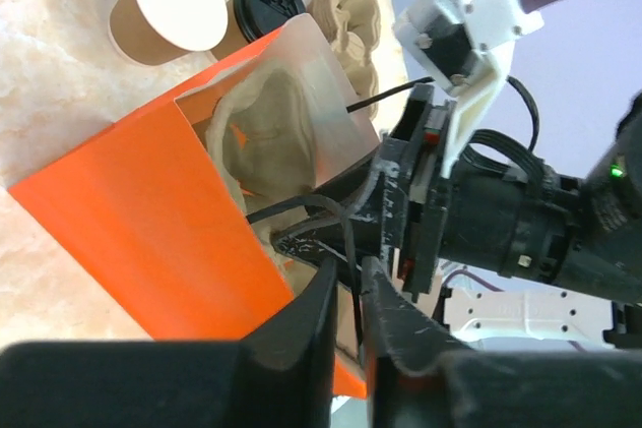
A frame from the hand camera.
With respect to the fingers, the orange bag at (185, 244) is located on the left.
To line up with the black lid, the gripper must shift left.
For the fingertips to be even with the black lid, the arm must advance 0.37 meters.
Projected onto the approach axis, the distance from the fingertips to the orange bag comes to 0.08 meters.
